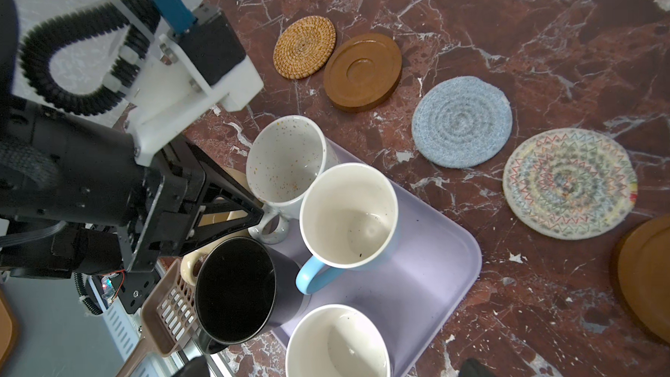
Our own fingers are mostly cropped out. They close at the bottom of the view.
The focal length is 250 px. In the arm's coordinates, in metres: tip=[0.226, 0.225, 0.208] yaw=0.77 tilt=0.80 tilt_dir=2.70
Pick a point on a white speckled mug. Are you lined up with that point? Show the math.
White speckled mug: pixel (290, 156)
Spot straight below the gripper: (375, 332)
Offset right in the picture ≈ -0.097 m
Offset up in the picture ≈ 0.176 m
Picture right, in the arm's axes = (cos(yaw), sin(yaw)) = (cos(0.77), sin(0.77)) = (0.718, 0.696)
Picture up, in the arm's axes = (-sin(yaw), cos(yaw)) = (-0.696, 0.718)
Move = offset right × picture right + offset up × picture up = -0.097 × (0.718, 0.696) + 0.176 × (-0.696, 0.718) = (-0.192, 0.059) m
Goal = tip + move = (0.226, 0.225) + (-0.192, 0.059) = (0.034, 0.284) m
Distance to move = √((-0.192)² + 0.059²) = 0.201 m
Lined up (within 0.02 m)? 0.201 ≥ 0.02, so no
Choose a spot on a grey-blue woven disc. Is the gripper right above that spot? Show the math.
Grey-blue woven disc: pixel (463, 114)
Spot straight below the gripper: (375, 332)
Offset right in the picture ≈ 0.100 m
Offset up in the picture ≈ 0.217 m
Picture right, in the arm's axes = (cos(yaw), sin(yaw)) = (cos(0.77), sin(0.77)) = (0.718, 0.696)
Picture up, in the arm's axes = (-sin(yaw), cos(yaw)) = (-0.696, 0.718)
Move = offset right × picture right + offset up × picture up = 0.100 × (0.718, 0.696) + 0.217 × (-0.696, 0.718) = (-0.079, 0.225) m
Goal = tip + move = (0.226, 0.225) + (-0.079, 0.225) = (0.147, 0.450) m
Distance to move = √((-0.079)² + 0.225²) = 0.238 m
Lined up (within 0.02 m)? 0.238 ≥ 0.02, so no
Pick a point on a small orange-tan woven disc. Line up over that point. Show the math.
Small orange-tan woven disc: pixel (305, 43)
Spot straight below the gripper: (375, 332)
Offset right in the picture ≈ -0.103 m
Offset up in the picture ≈ 0.387 m
Picture right, in the arm's axes = (cos(yaw), sin(yaw)) = (cos(0.77), sin(0.77)) = (0.718, 0.696)
Picture up, in the arm's axes = (-sin(yaw), cos(yaw)) = (-0.696, 0.718)
Move = offset right × picture right + offset up × picture up = -0.103 × (0.718, 0.696) + 0.387 × (-0.696, 0.718) = (-0.343, 0.206) m
Goal = tip + move = (0.226, 0.225) + (-0.343, 0.206) = (-0.117, 0.431) m
Distance to move = √((-0.343)² + 0.206²) = 0.400 m
Lined up already (within 0.02 m)? 0.400 ≥ 0.02, so no
